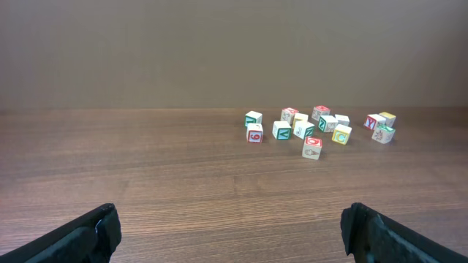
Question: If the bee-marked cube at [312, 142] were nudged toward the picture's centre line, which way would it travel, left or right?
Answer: left

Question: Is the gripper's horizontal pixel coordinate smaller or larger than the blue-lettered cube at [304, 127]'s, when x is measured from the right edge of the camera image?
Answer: larger

